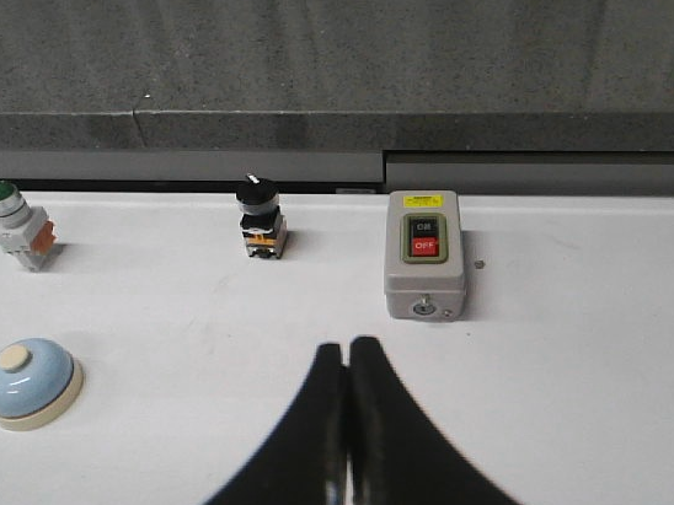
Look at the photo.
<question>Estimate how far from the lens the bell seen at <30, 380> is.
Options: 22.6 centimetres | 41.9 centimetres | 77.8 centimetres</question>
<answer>41.9 centimetres</answer>
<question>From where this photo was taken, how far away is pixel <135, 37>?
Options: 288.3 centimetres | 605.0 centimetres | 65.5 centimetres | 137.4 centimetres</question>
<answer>65.5 centimetres</answer>
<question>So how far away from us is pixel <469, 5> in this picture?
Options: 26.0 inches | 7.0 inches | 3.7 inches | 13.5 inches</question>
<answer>26.0 inches</answer>
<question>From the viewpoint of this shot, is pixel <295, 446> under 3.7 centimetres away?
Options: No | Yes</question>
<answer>No</answer>
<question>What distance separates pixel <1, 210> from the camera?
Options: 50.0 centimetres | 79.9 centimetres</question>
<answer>50.0 centimetres</answer>
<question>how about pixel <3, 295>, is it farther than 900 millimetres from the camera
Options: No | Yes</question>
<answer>No</answer>
